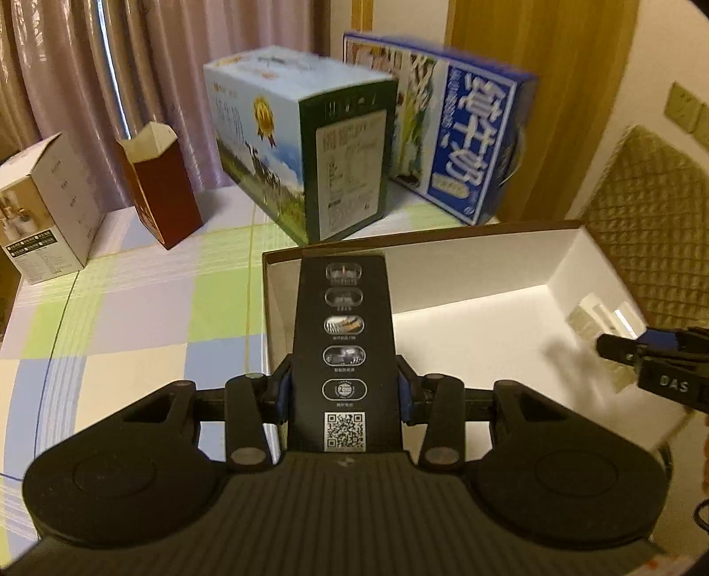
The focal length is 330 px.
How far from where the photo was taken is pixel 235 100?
13.79 inches

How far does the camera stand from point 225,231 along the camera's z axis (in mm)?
438

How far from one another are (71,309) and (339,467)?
1.560ft

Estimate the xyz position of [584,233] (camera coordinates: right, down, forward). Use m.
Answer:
(0.266, -0.055, 0.297)

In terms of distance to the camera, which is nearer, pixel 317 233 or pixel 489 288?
pixel 489 288

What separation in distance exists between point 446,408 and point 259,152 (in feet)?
1.218

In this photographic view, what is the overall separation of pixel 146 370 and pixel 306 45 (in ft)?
3.841

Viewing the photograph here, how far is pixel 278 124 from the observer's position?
30.0 cm

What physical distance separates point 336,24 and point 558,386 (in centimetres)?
111.4

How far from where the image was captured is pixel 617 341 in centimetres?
17.8

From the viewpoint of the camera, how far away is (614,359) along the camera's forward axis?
178mm

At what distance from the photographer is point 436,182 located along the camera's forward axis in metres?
0.449

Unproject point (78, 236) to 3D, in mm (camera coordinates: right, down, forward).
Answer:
(-406, -69, 376)

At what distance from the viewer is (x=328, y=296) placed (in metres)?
0.138

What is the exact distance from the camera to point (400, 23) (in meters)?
0.496

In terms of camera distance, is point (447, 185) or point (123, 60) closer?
point (447, 185)

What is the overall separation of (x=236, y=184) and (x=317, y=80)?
275mm

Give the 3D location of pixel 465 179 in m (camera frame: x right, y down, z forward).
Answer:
(0.158, -0.137, 0.408)

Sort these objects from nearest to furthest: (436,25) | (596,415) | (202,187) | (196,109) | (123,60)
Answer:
(596,415)
(436,25)
(123,60)
(196,109)
(202,187)

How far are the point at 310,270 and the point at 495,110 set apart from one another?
1.043ft

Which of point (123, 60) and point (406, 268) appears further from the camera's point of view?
point (123, 60)

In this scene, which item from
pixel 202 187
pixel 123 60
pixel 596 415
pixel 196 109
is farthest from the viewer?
pixel 202 187

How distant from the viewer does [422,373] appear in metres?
0.313
